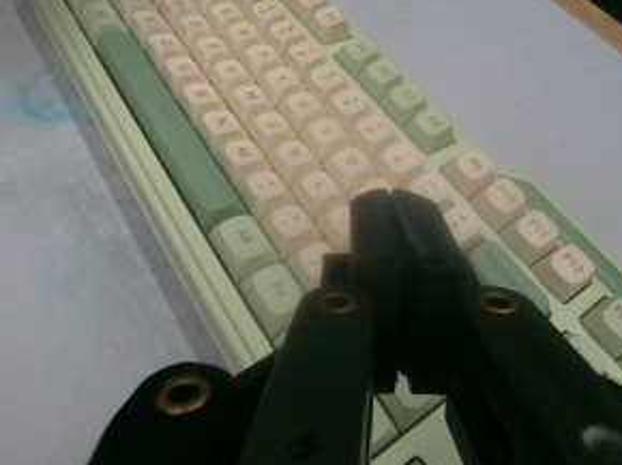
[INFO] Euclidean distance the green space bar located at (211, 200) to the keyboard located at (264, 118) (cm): 4.8
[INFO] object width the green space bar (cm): 1.7
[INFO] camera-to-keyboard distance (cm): 20.1
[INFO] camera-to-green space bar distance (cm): 17.3
